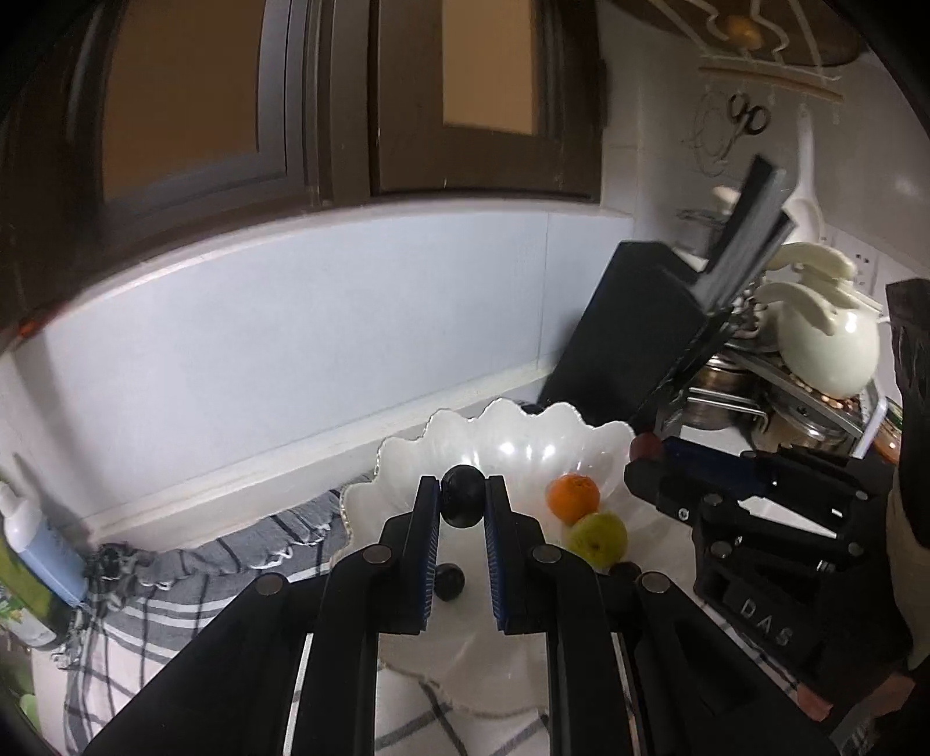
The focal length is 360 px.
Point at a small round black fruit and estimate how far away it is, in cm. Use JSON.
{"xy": [463, 484], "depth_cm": 12.5}
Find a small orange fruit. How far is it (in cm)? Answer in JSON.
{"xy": [573, 494], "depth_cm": 28.9}
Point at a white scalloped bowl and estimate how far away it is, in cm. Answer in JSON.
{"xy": [482, 670], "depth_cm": 19.5}
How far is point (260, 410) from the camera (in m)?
0.282
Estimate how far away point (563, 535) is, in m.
0.289
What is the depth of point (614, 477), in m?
0.310
